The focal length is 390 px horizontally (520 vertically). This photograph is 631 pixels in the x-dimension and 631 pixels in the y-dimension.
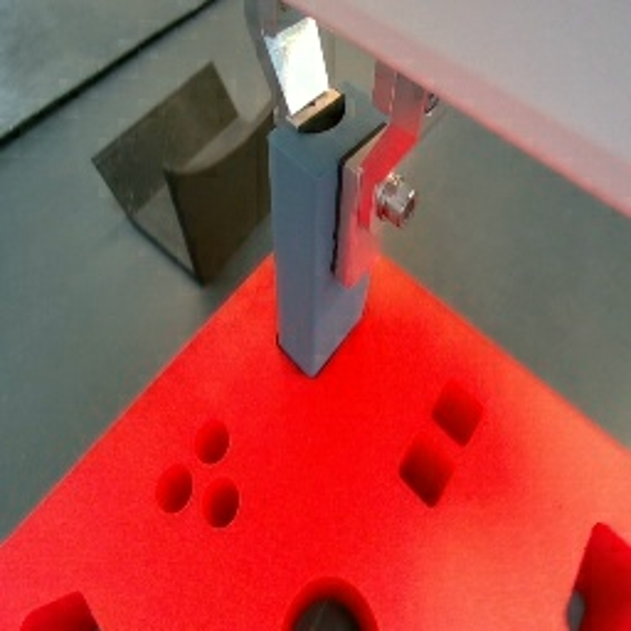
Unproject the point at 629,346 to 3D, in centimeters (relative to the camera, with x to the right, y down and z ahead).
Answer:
(19.9, 1.3, 23.6)

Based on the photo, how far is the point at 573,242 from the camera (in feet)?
0.899

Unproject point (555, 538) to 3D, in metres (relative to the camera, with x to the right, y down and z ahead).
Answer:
(0.093, 0.062, 0.144)

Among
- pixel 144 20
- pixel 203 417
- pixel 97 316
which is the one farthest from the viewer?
pixel 144 20

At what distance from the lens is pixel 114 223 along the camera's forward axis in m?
0.293

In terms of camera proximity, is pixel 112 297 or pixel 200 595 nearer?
pixel 200 595

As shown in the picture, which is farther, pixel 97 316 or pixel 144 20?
pixel 144 20

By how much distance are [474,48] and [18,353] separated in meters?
0.283

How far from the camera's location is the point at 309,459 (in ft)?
0.524

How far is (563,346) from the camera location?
0.237 metres

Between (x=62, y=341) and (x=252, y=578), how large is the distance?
0.184 m

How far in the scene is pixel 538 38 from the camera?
0.061m

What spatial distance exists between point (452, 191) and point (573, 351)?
0.121m

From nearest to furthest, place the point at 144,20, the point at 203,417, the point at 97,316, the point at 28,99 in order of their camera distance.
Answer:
the point at 203,417
the point at 97,316
the point at 28,99
the point at 144,20

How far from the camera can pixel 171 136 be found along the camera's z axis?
0.988 ft

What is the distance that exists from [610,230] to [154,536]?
328 millimetres

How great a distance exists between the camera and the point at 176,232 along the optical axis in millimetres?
281

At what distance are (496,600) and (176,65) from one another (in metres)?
0.421

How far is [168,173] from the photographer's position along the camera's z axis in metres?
0.206

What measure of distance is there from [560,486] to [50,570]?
19.9cm

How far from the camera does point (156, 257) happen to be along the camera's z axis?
0.277 meters

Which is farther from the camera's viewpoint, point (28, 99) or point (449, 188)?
point (28, 99)

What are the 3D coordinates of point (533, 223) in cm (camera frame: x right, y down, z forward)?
(16.7, -5.3, 28.3)
